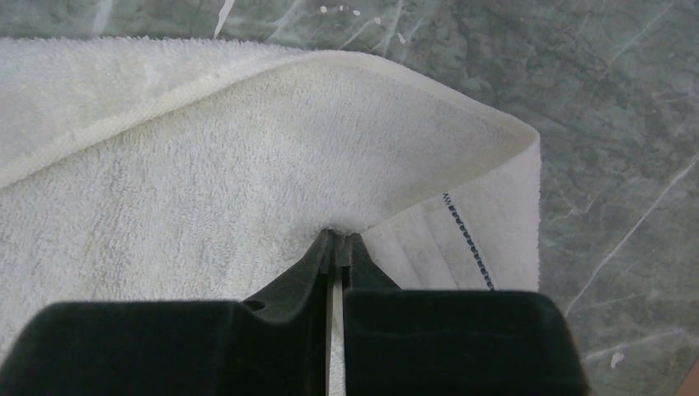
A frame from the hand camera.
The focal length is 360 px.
<question>For this image, determine the depth of the point at column 632, row 315. (Unit: mm) A rough figure will do. Leave out the unit.</question>
<answer>199</answer>
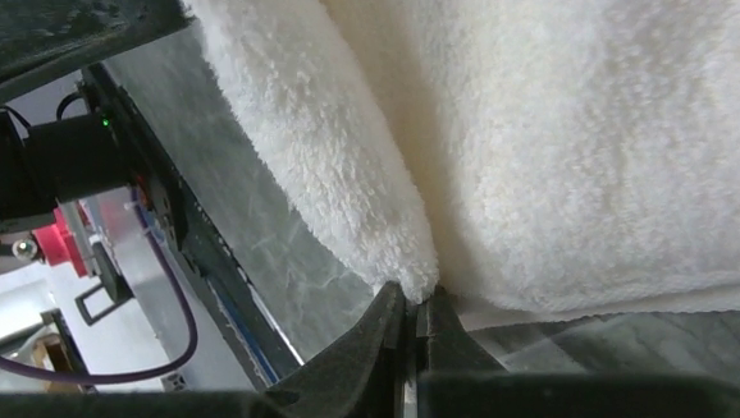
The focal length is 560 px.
<question>For this image, determine the depth of the point at column 73, row 301. (Unit: mm) A rough figure will do. Leave out the unit.</question>
<answer>2731</answer>
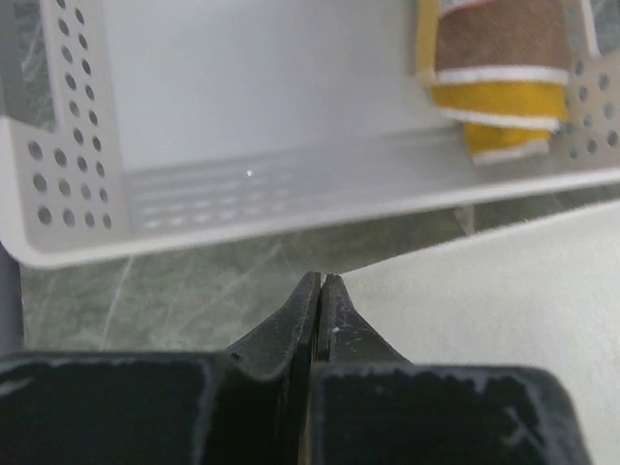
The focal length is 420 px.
<question>For this image, determine the depth of the point at column 397, row 195. (Unit: mm) A rough figure will do. Leave out the unit.</question>
<answer>253</answer>
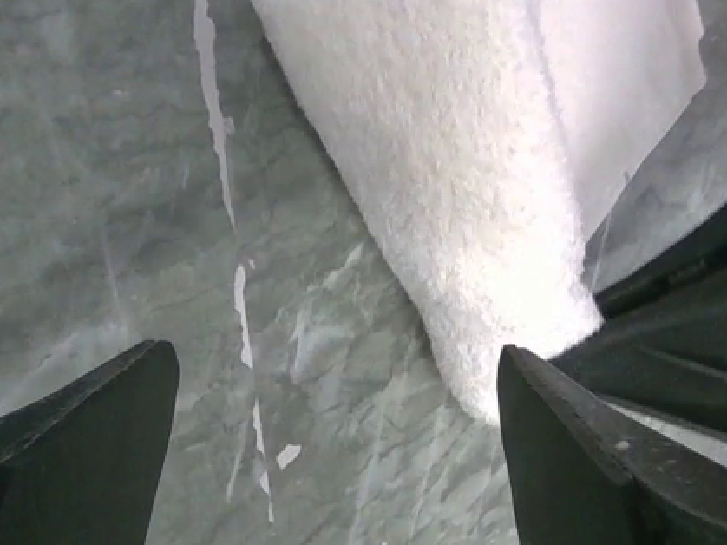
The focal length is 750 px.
<question>For this image, determine the depth of the point at column 573, row 271. (Unit: mm) A rough figure will do. Leave out the unit.</question>
<answer>220</answer>
